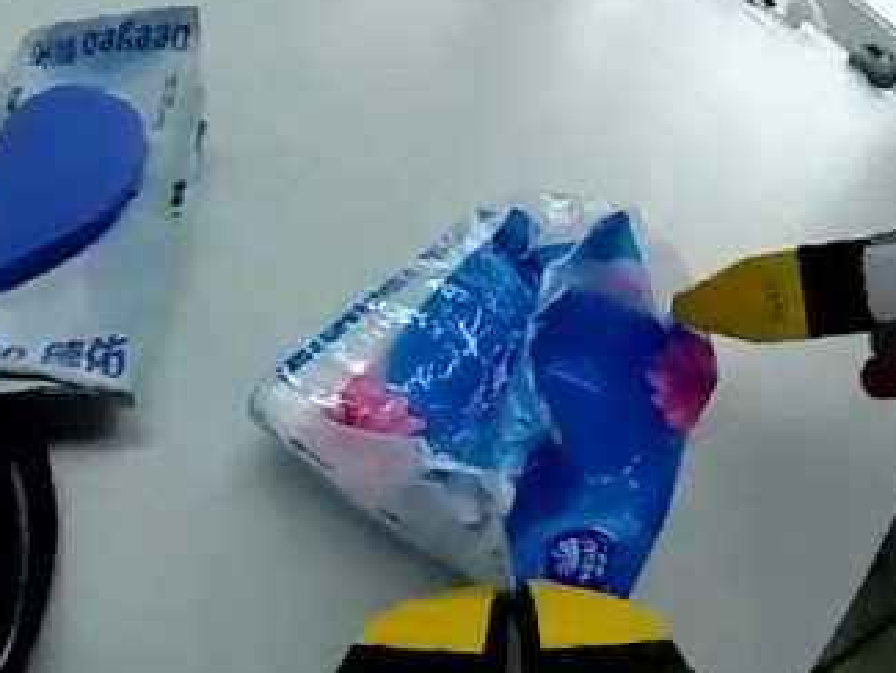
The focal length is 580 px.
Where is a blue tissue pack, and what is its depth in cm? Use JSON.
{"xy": [505, 401], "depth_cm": 13.9}
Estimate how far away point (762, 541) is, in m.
0.187
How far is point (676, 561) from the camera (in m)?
0.171
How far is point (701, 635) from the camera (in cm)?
15.6
